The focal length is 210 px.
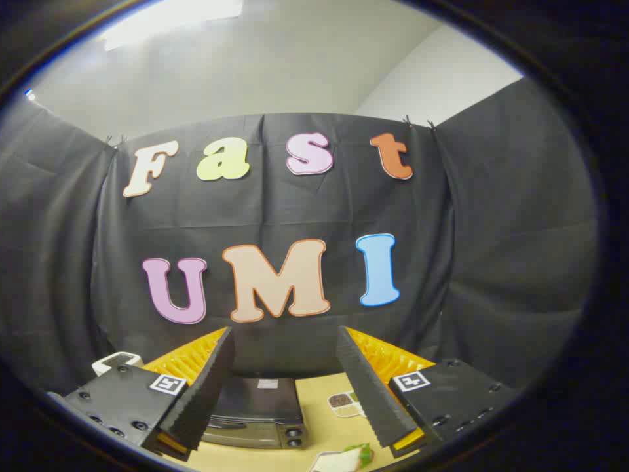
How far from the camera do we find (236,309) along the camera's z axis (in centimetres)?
68.2

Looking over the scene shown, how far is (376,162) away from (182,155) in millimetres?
903

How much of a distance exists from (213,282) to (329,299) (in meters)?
0.431

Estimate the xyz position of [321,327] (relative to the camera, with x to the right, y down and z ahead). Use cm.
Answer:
(3.3, 38.4, 72.5)

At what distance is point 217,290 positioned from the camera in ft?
2.271

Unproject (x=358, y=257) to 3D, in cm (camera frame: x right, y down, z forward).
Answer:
(16.9, 9.4, 79.8)

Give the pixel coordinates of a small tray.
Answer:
[344, 404]

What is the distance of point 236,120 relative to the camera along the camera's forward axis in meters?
0.880

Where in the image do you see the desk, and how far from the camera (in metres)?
[318,400], 0.525 metres

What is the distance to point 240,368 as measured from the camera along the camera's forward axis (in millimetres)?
646

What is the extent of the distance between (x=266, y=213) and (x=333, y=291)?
41.2 cm

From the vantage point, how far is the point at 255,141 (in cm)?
85.4

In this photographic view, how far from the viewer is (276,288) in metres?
0.715

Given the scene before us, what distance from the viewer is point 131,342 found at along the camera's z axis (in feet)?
1.859

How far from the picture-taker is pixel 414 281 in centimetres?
82.1

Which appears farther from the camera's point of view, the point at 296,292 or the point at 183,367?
the point at 296,292

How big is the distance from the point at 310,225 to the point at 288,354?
568mm

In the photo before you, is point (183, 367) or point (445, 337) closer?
point (183, 367)

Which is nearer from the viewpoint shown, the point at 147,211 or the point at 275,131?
the point at 147,211
